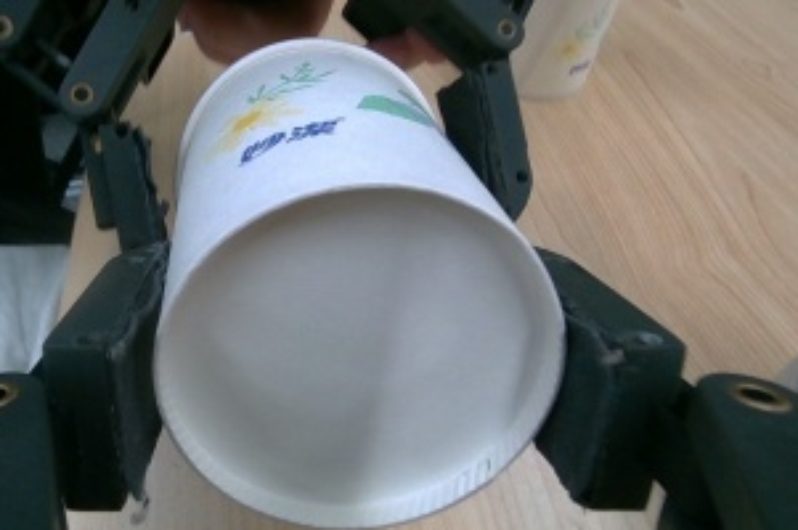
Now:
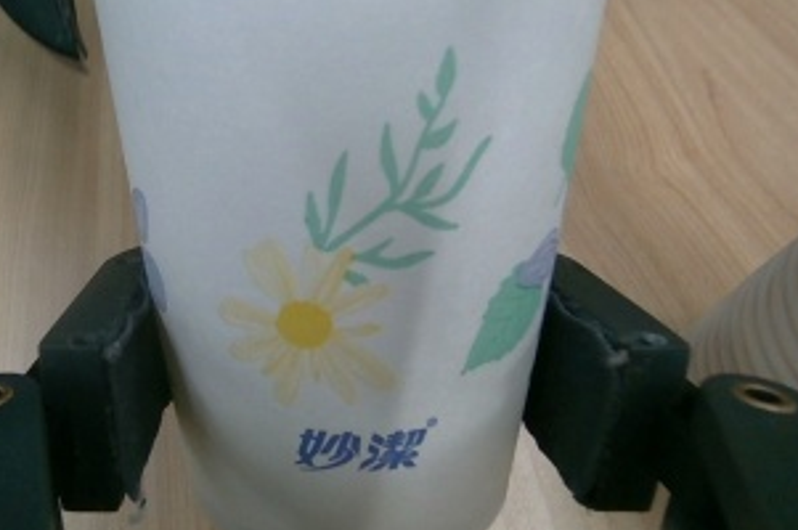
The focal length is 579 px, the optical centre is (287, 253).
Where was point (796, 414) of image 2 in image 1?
on the gripper
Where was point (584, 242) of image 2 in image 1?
hidden
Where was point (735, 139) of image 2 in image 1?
[776, 237]
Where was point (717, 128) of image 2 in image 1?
[757, 227]
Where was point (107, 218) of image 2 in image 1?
hidden
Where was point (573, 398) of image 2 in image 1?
on the gripper
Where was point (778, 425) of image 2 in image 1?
on the gripper
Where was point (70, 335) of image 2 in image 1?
on the gripper
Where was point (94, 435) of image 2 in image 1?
on the gripper
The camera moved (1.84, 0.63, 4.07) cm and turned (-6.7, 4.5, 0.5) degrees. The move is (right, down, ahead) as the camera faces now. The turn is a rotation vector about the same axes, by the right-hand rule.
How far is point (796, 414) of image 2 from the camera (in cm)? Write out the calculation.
Same point in image 1: it moves with the camera, so can't triangulate
Depth ≈ 6.0 cm
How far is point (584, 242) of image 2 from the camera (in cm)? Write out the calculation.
Same point in image 1: hidden, so can't triangulate
Depth ≈ 21.1 cm
